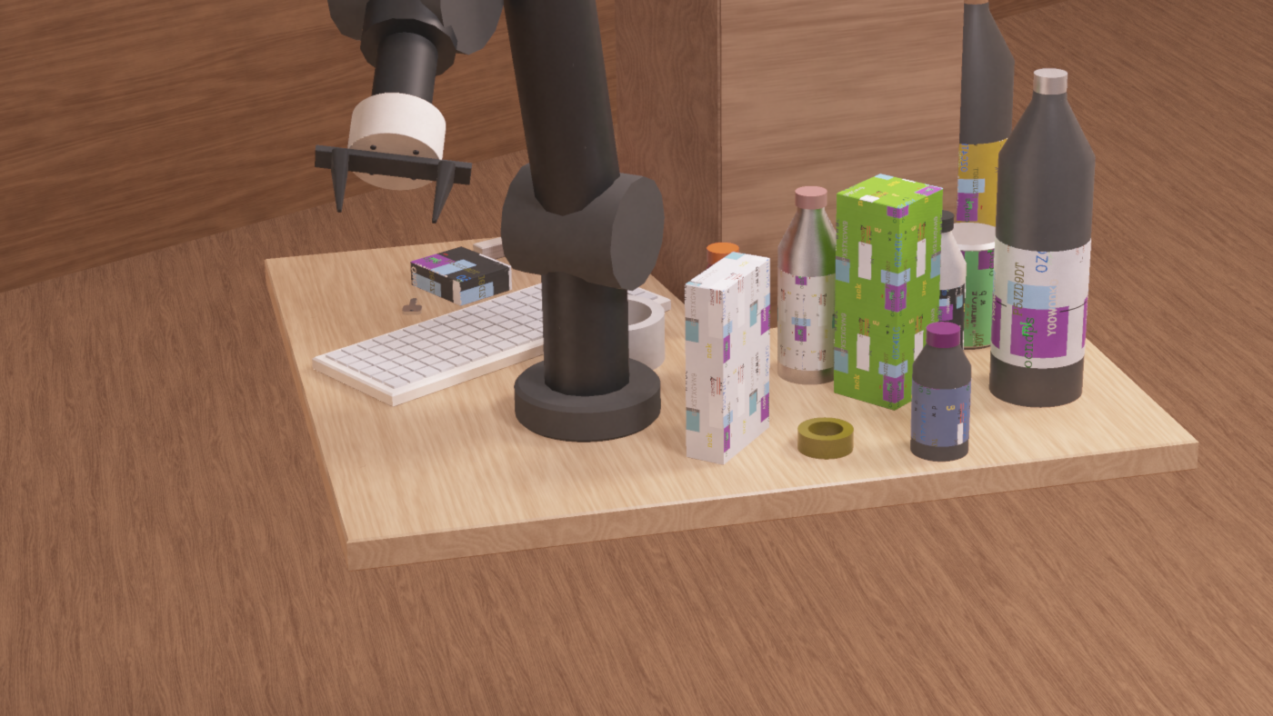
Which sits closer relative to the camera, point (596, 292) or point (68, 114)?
point (596, 292)

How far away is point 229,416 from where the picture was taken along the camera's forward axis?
416.6 centimetres

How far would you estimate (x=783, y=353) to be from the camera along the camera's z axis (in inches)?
95.00

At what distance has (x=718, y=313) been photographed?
86.25 inches

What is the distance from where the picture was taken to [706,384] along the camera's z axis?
222.3 cm

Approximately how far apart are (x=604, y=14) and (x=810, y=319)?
3230mm

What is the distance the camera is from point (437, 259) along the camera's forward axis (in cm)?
267.0

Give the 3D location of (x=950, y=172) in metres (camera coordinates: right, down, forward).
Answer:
(0.319, -0.189, 2.556)

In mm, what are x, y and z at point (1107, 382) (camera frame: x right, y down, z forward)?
(449, 24, 2402)

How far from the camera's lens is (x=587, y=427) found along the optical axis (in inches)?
89.98

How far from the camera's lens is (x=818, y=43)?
2.450 metres

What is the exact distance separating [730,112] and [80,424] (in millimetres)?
2009

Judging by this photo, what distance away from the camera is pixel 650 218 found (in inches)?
89.61

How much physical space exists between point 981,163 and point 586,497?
0.659 m

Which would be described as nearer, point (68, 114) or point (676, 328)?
point (676, 328)

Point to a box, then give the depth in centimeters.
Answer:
(461, 275), 262.3 centimeters

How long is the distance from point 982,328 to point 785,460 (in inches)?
12.83

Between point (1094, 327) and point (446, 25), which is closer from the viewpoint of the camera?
point (446, 25)
